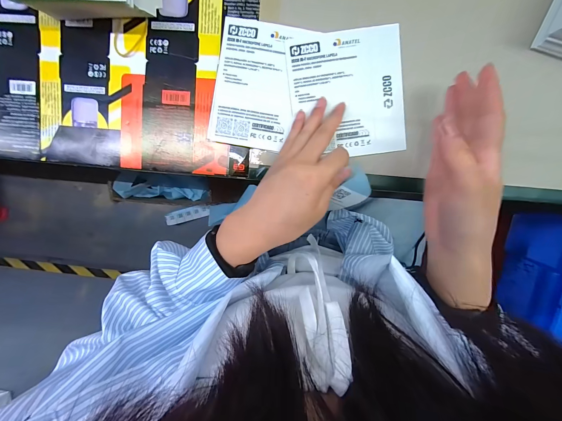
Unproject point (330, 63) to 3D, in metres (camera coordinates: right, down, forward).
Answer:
(0.048, -0.145, 0.246)

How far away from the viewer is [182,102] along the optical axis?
0.27 meters

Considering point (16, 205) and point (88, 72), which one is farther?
point (16, 205)

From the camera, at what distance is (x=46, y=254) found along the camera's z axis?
1.15 m

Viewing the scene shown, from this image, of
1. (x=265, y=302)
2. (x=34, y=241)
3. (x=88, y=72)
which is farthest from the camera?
(x=34, y=241)

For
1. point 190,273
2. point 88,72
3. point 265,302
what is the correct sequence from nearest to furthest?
point 265,302 < point 190,273 < point 88,72

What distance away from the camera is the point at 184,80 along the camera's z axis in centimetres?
26.5

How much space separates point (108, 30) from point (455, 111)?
35.4 centimetres

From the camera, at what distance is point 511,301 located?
498mm

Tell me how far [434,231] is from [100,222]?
52.32 inches

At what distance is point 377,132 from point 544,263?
0.44 meters

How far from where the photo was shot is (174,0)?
258 mm

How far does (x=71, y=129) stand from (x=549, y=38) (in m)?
0.48

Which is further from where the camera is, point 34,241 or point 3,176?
point 34,241

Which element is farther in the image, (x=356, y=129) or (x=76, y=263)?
(x=76, y=263)

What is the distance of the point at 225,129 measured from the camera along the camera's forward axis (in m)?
0.26

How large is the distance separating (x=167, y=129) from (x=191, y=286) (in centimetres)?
16.9

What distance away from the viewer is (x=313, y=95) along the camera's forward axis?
250mm

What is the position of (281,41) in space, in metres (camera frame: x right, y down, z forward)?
(0.000, -0.166, 0.247)

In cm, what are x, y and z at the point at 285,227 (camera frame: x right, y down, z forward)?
(0.3, 1.5, 21.2)

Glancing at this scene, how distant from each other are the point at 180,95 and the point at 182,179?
1.541ft

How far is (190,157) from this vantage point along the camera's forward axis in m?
0.27

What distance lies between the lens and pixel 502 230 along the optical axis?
1.763ft
